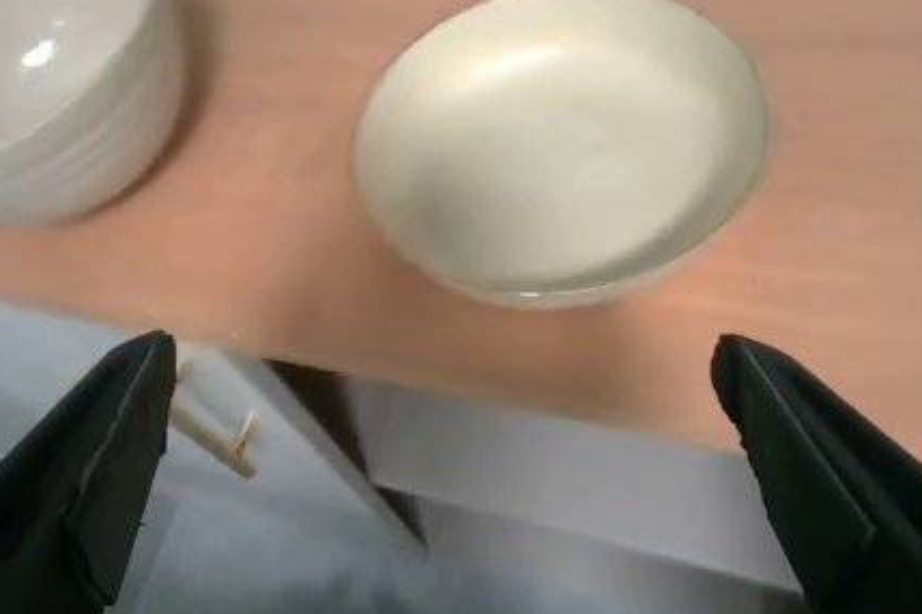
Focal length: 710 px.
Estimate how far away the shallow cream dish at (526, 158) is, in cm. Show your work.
Real size ≈ 15.7 cm
Edge pixels: (382, 231), (741, 51)
Size in pixels = √((741 - 382)² + (231 - 51)²) = 402 px
Depth = focal length · real size / size in pixels = 710 · 15.7 / 402 = 27.7 cm
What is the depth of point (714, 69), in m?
0.280
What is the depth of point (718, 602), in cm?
78.7
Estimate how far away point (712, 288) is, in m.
0.261
